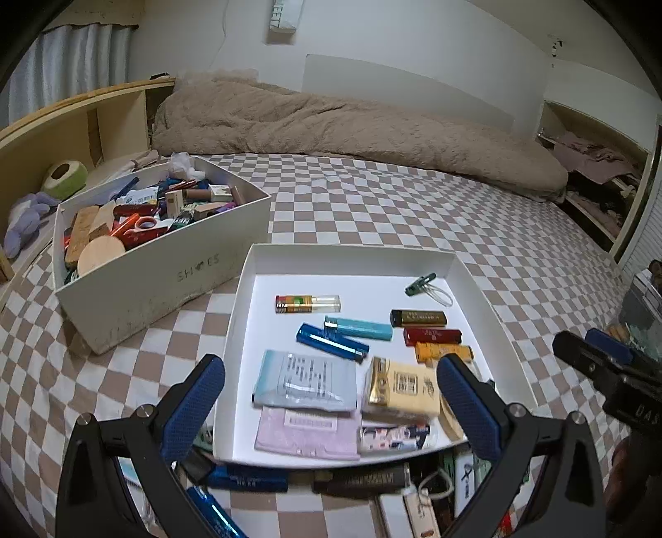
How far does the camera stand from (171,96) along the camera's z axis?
61.1 cm

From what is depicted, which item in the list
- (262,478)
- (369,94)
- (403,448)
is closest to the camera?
(262,478)

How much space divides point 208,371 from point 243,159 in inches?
31.14

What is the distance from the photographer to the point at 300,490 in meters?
0.164

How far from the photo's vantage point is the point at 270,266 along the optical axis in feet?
1.163

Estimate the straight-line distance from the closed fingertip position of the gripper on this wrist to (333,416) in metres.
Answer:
0.122

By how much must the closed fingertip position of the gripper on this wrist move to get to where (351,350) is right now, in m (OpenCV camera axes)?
(0.025, 0.038, 0.137)

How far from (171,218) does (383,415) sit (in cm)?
36.0

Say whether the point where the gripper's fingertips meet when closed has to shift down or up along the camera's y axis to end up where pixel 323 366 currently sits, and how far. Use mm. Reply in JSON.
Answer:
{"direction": "down", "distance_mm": 50}

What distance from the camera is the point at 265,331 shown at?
288 mm

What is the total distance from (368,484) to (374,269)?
0.288 meters

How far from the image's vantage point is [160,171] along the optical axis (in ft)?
1.223

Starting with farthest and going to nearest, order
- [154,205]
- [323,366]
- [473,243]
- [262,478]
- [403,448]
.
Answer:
[473,243] > [154,205] > [323,366] > [403,448] > [262,478]

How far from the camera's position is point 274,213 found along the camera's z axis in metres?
0.491

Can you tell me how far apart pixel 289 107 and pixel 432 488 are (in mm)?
1033

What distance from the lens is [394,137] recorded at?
31.05 inches

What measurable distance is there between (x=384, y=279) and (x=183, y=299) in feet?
0.951

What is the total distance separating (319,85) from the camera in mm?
860

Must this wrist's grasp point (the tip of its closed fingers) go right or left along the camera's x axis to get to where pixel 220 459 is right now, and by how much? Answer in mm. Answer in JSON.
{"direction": "left", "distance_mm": 79}

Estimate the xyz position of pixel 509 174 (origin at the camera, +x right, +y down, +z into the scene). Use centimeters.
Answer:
(77.3, -46.2, 80.6)

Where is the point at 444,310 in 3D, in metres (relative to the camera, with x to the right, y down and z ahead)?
(0.168, 0.040, 0.341)

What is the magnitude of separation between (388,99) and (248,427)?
1254 millimetres

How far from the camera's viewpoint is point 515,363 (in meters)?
0.226

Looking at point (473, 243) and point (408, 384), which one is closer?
point (408, 384)

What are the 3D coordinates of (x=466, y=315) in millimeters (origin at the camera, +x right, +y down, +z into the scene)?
(202, 48, 332)

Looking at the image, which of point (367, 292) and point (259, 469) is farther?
point (367, 292)

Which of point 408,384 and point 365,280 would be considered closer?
point 408,384
